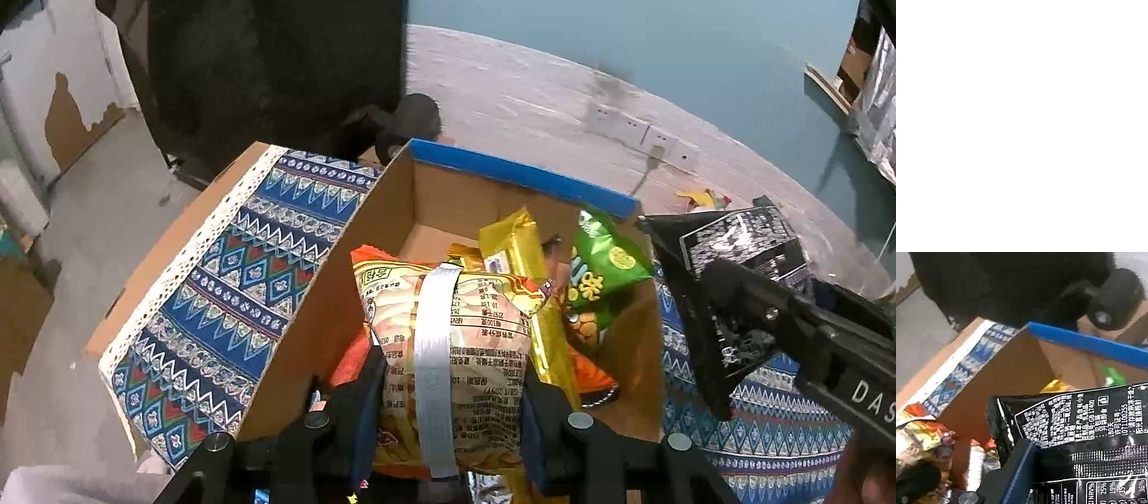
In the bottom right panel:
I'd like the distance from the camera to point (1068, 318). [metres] 0.899 m
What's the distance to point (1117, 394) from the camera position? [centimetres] 11.1 cm
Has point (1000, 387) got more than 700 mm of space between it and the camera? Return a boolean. false
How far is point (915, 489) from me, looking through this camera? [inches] 6.2 in
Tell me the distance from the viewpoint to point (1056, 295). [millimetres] 827 mm
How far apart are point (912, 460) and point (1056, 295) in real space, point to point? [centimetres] 74.6 cm
